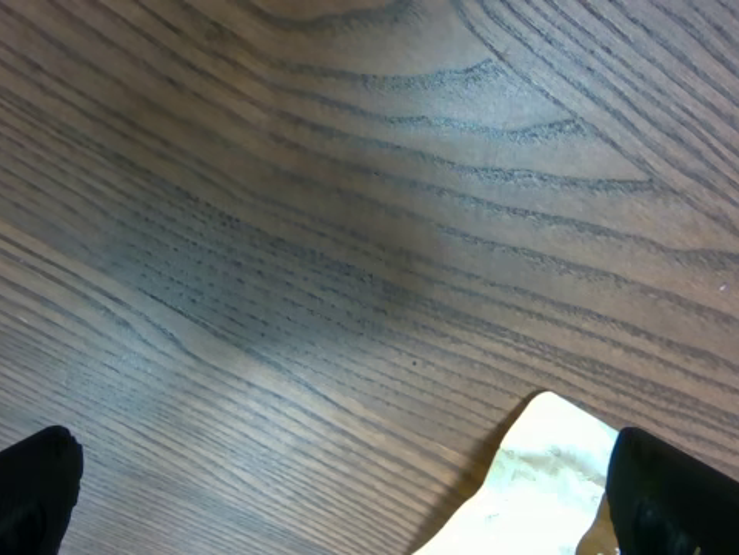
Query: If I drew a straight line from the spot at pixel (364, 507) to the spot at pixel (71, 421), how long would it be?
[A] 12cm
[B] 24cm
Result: A
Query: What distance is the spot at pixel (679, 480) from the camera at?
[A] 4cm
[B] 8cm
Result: B
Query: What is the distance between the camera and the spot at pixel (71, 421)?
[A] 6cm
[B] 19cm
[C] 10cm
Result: B
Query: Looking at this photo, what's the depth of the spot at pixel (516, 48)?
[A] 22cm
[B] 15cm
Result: B
